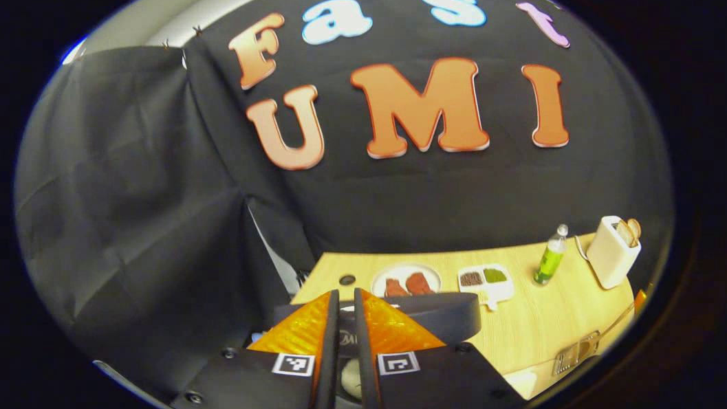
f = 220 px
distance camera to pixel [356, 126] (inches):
24.5
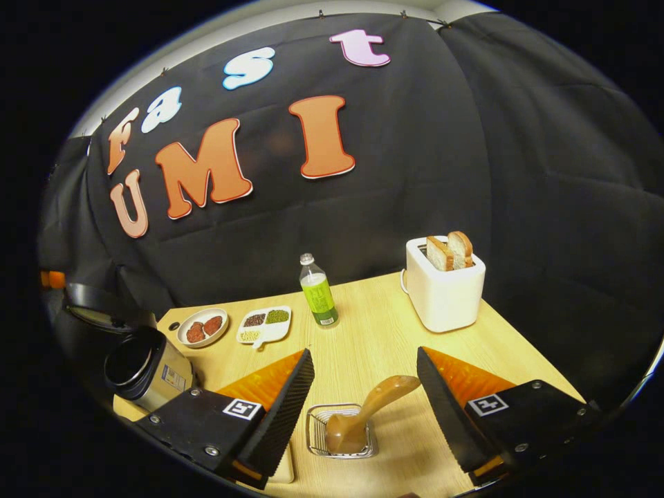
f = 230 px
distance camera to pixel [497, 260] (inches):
24.9
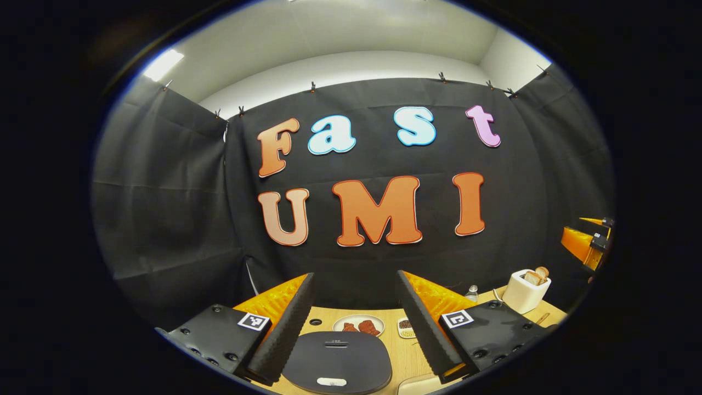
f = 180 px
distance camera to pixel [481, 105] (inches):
25.2
